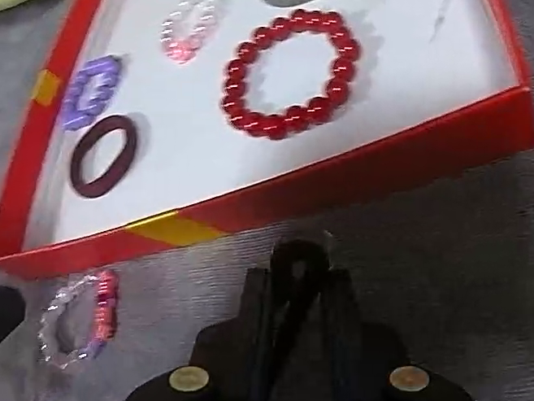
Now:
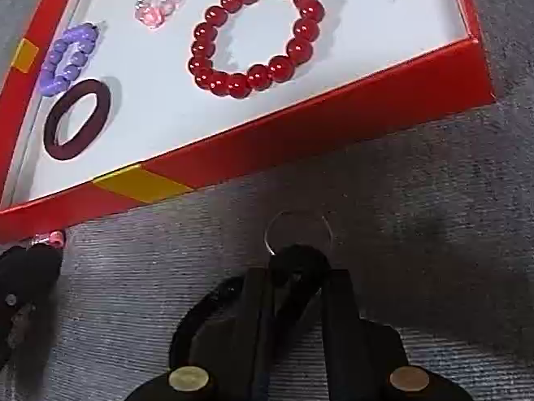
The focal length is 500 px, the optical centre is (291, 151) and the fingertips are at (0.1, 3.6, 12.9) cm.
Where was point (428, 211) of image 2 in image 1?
[475, 259]
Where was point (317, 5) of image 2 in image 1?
[354, 43]
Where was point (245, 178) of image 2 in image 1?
[283, 224]
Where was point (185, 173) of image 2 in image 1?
[223, 220]
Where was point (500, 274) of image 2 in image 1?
out of view
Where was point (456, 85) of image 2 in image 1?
[505, 132]
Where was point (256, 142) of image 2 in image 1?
[298, 190]
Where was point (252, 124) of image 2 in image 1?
[296, 174]
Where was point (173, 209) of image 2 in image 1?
[207, 253]
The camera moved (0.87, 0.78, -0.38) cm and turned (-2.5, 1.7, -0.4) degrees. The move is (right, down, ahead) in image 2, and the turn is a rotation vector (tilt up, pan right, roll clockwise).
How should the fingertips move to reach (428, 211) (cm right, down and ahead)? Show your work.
Same point in image 1: (475, 259)
Lens distortion: too large to triangulate
Estimated depth ≈ 13.6 cm
Right of the camera ≈ 3.9 cm
Down from the camera ≈ 1.7 cm
From the fingertips = (right, down, depth) − fingertips = (3.9, 1.7, 13.6) − (0.1, 3.6, 12.9) = (3.8, -1.9, 0.7) cm
Would closing now pinch that exact spot? maybe
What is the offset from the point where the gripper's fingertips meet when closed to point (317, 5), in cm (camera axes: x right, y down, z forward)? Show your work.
Same point in image 1: (354, 43)
Lens distortion: small
Without the rotation = (354, 43) rotated by (2.5, -1.7, 0.4) degrees = (340, 21)
Disparity in x = 340 − 317 = 23 px
Pixels from centre = 340 − 291 = 49 px
Depth = (focal length × move right − pixels from centre × move ahead) / disparity = (500 × 0.87 − 49 × (-0.38)) / 23 = (435 − (-18.62)) / 23 = 453.62 / 23 = 19.7 cm
Right of the camera = (x − centre x) × depth / focal length = (317 − 291) × 19.7 / 500 = 1.0 cm
Down from the camera = (y − centre y) × depth / focal length = (5 − 151) × 19.7 / 500 = -5.8 cm
From the fingertips = (right, down, depth) − fingertips = (1.0, -5.8, 19.7) − (0.1, 3.6, 12.9) = (0.9, -9.4, 6.8) cm
Would closing now pinch that exact spot? no
